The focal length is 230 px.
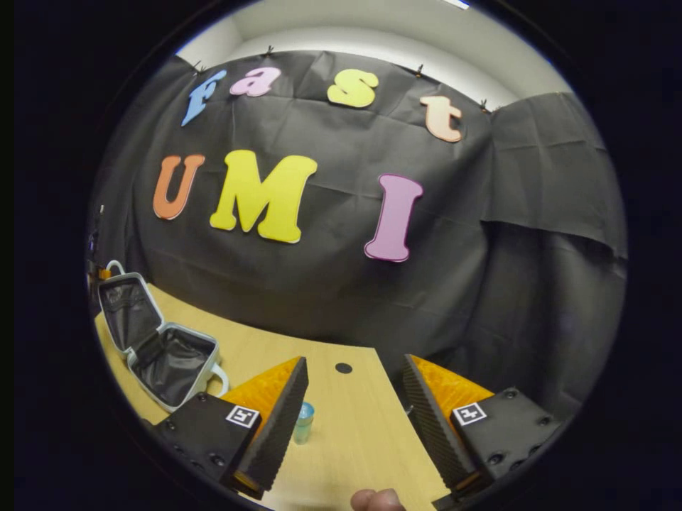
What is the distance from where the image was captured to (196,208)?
696mm

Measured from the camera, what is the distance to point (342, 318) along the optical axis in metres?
0.798

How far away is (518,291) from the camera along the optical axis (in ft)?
2.169

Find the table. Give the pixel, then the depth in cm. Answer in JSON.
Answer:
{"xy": [355, 440], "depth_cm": 34.3}

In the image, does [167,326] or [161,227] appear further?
[161,227]

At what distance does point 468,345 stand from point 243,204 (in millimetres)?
1051

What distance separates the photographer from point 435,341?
0.841m

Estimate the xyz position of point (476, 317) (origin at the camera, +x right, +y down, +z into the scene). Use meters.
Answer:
(0.551, 0.275, 0.803)

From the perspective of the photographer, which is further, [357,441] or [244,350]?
[244,350]

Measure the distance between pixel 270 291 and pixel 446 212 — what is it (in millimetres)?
713

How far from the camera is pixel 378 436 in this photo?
1.189 feet

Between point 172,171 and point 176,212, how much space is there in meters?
0.190

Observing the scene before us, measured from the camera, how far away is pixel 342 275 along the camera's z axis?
0.773 meters

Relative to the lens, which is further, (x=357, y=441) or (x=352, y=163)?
(x=352, y=163)

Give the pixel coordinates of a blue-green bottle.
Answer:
[302, 422]

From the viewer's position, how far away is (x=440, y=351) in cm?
84.9

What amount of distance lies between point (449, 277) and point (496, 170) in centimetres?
58.8

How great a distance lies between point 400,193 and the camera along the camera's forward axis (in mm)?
753

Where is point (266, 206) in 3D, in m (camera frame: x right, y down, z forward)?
(-0.248, -0.190, 0.745)
